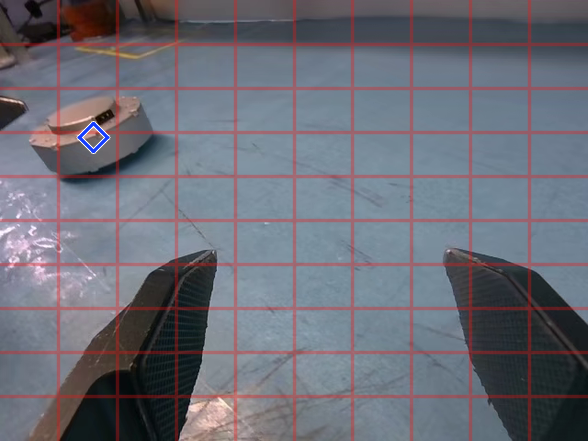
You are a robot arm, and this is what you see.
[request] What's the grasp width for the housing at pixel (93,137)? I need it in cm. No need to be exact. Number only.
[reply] 9
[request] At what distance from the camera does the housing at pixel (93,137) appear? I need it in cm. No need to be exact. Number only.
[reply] 28
